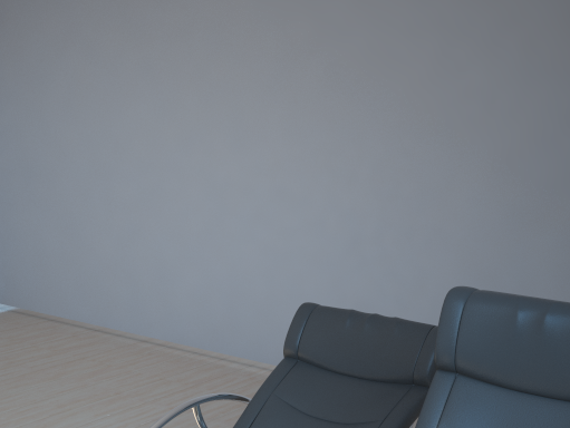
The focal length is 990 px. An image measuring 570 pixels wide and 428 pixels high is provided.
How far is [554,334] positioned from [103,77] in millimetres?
4946

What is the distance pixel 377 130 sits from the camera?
20.2ft

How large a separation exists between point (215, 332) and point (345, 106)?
6.18 feet

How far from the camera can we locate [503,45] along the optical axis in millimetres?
5670

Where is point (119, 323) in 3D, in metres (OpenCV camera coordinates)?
(-1.27, 0.84, 7.50)

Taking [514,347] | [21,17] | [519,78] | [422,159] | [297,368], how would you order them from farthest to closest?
[21,17] → [422,159] → [519,78] → [297,368] → [514,347]

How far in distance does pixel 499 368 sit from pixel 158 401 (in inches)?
124

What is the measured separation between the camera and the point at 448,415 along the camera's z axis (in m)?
3.24

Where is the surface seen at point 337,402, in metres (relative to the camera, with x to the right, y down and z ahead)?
(0.22, 0.79, 4.08)

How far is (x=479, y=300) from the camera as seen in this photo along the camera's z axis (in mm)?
3330

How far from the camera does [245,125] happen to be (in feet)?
21.9

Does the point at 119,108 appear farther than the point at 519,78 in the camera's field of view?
Yes

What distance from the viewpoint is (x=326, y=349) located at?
429 centimetres

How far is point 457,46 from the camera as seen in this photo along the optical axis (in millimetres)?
5819

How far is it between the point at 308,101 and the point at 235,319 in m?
1.60

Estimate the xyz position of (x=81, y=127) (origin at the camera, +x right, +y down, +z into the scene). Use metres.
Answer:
(-1.55, -0.66, 7.53)

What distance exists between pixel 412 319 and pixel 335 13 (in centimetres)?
194

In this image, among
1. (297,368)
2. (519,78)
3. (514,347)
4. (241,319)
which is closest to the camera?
(514,347)

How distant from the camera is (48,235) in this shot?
785cm

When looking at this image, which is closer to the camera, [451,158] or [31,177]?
[451,158]

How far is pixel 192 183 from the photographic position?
6.98 metres

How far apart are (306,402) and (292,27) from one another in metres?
3.03

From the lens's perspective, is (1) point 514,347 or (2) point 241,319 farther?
(2) point 241,319
